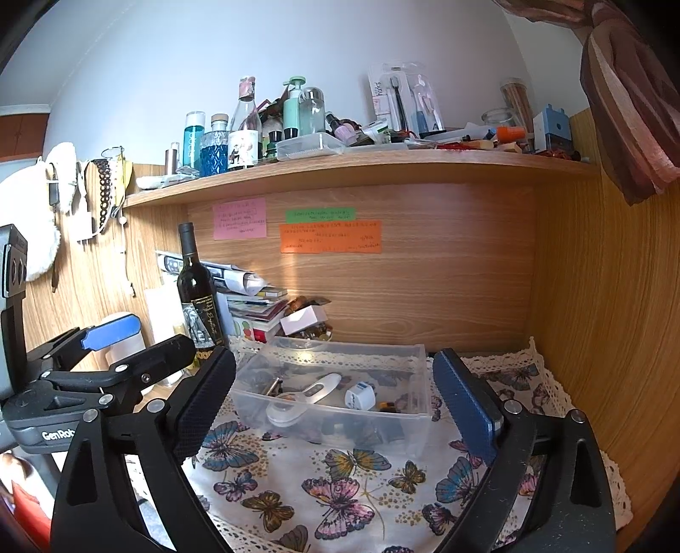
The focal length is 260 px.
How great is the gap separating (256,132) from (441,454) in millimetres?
490

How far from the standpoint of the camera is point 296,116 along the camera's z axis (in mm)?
387

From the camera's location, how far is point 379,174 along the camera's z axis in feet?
1.074

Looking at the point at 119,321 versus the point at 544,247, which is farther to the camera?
the point at 544,247

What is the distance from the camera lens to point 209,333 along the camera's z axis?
1.358 feet

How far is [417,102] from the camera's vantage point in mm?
363

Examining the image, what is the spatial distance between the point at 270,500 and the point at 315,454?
0.085m

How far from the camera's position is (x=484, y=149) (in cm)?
21.5

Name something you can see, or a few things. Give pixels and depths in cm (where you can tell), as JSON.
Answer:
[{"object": "thermometer", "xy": [317, 391], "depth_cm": 36.9}, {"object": "wooden side wall", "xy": [595, 319]}]

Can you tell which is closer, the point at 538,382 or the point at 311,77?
the point at 538,382

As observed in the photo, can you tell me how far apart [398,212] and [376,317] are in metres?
0.210

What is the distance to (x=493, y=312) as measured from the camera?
1.491ft

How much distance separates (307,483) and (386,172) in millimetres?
389

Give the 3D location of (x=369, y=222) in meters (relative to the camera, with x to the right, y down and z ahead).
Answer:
(0.066, -0.111, 0.479)

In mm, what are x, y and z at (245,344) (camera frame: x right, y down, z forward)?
(-171, 120, 474)

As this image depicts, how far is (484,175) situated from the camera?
0.993 feet

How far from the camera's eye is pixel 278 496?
0.209 metres

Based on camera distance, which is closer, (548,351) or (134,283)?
(548,351)
